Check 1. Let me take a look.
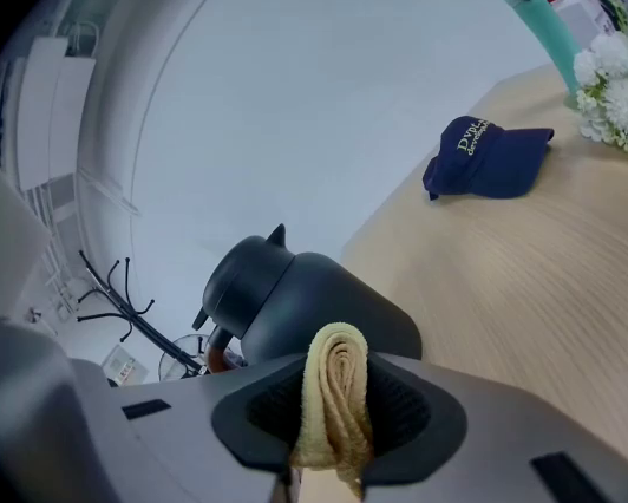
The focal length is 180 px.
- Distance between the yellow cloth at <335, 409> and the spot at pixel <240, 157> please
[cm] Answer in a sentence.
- I'd say 97.0 cm.
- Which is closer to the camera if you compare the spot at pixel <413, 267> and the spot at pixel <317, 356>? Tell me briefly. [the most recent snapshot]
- The spot at pixel <317, 356>, it seems.
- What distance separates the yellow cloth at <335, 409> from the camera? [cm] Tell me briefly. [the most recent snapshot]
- 7.2 cm or so.
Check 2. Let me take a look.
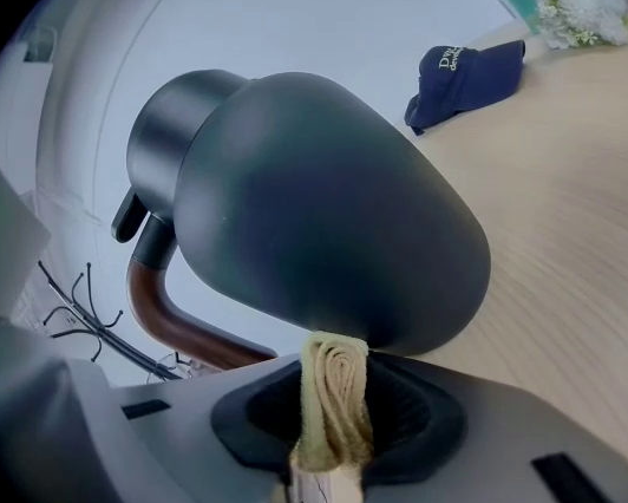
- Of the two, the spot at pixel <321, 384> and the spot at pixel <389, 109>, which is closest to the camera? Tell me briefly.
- Closer: the spot at pixel <321, 384>
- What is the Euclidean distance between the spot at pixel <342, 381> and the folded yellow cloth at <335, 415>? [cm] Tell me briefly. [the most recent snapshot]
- Roughly 1.9 cm.
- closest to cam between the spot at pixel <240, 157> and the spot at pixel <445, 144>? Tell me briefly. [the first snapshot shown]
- The spot at pixel <445, 144>, I think.
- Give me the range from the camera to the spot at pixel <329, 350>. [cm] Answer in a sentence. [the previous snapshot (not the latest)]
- That's 8.8 cm.
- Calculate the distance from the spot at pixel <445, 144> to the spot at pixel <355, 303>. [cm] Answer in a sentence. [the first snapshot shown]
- That's roughly 30.7 cm.
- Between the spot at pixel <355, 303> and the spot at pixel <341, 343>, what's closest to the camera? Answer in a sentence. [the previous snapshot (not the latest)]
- The spot at pixel <341, 343> is the nearer one.
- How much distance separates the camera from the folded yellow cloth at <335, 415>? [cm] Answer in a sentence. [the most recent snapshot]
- The camera is 7.4 cm from the folded yellow cloth at <335, 415>.
